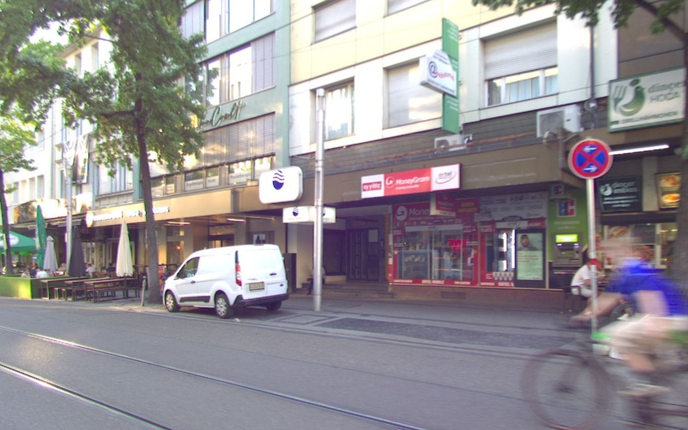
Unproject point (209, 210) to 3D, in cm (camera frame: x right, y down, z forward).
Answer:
(-481, -16, 1871)

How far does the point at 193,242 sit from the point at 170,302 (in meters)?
9.05

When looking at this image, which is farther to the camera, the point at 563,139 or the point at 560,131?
the point at 560,131

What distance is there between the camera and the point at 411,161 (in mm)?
13284

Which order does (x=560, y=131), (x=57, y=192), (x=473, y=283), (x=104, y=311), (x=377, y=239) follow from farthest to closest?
(x=57, y=192)
(x=377, y=239)
(x=104, y=311)
(x=473, y=283)
(x=560, y=131)

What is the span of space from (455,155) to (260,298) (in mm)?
5975

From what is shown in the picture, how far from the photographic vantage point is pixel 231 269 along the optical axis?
42.8ft

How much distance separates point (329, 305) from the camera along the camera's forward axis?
49.5 ft

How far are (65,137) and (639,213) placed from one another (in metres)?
34.6

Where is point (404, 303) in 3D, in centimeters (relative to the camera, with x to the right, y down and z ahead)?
(178, 252, 1496)

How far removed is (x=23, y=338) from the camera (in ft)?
34.2

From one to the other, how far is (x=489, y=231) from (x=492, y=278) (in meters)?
1.27

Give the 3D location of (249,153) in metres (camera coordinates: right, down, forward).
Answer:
(-3.75, -2.38, 21.07)

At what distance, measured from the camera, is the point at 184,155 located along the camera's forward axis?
1793 centimetres

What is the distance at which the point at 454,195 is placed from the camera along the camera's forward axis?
13782mm

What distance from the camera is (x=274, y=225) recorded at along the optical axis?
20349mm

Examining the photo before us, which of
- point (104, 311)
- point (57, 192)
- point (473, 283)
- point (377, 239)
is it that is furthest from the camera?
point (57, 192)

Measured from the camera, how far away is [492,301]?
1393 cm

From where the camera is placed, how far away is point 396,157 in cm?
1354

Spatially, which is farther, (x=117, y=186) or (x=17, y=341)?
(x=117, y=186)

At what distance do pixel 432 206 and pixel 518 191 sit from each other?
8.99ft

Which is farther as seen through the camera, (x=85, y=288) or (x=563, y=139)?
(x=85, y=288)

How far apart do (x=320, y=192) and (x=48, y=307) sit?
10925 mm
